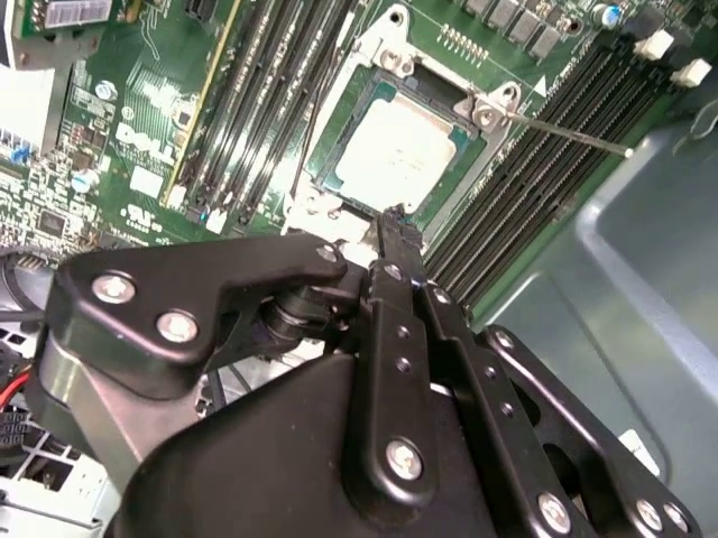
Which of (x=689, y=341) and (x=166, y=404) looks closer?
(x=166, y=404)

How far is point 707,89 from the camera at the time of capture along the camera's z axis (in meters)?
0.17

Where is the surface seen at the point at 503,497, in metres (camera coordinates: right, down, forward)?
(0.023, 0.037, 0.070)

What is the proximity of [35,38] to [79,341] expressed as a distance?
10.5 cm

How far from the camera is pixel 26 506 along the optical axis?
0.21 m

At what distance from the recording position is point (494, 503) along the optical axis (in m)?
0.07

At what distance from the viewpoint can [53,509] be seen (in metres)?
0.21

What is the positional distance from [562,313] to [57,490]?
255 mm

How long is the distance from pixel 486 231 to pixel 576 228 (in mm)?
42

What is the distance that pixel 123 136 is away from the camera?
19.6cm

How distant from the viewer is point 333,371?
0.09 m

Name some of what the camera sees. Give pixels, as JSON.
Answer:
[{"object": "thin wire locking lever", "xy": [557, 130]}]

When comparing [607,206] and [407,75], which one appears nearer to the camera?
[407,75]

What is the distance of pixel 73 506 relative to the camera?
0.707 ft

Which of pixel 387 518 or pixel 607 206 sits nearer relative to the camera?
pixel 387 518

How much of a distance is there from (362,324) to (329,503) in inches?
1.86

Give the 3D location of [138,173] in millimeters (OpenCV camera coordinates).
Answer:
(-102, -43, 205)

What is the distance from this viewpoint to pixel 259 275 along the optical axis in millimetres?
95
